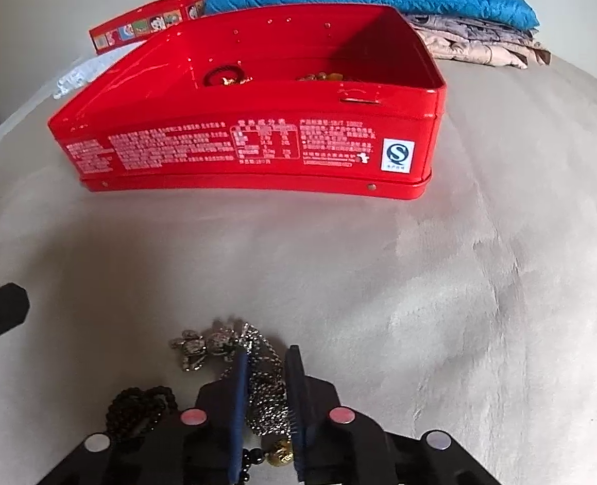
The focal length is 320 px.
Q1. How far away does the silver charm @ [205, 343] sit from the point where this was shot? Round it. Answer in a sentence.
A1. The silver charm @ [205, 343] is at a depth of 0.13 metres.

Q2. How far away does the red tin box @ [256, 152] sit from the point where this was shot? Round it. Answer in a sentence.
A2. The red tin box @ [256, 152] is at a depth of 0.16 metres.

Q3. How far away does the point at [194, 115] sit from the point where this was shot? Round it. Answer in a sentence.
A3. The point at [194, 115] is at a depth of 0.15 metres.

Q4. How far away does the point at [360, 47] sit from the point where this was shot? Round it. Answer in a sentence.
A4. The point at [360, 47] is at a depth of 0.30 metres.

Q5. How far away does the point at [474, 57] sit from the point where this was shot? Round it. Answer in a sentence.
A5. The point at [474, 57] is at a depth of 0.30 metres.

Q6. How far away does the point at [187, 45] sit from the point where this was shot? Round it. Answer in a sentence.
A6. The point at [187, 45] is at a depth of 0.31 metres.

